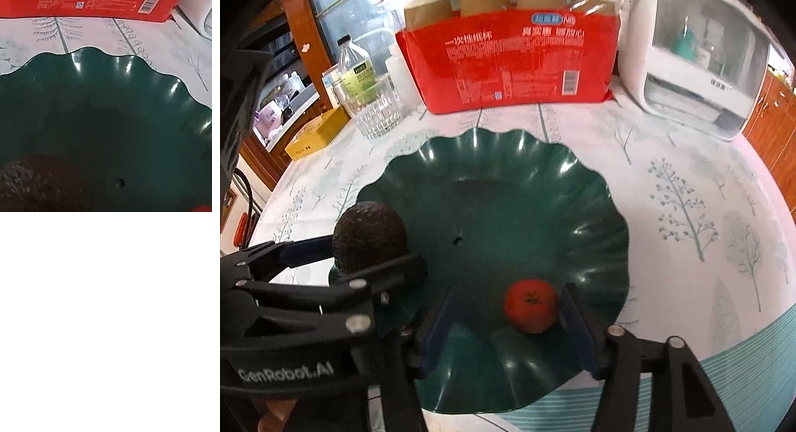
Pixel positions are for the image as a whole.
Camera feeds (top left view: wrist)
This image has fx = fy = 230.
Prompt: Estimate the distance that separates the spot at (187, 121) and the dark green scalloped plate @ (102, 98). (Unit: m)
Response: 0.086

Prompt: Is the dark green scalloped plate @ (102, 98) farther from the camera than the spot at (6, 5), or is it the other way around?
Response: spot at (6, 5)

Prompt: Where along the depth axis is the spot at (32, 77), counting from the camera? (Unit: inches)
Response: 7.0

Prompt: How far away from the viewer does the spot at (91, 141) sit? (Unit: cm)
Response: 17.6

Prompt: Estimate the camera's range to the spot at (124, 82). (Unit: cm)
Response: 21.5

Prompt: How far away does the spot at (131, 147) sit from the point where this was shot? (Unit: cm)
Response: 18.5

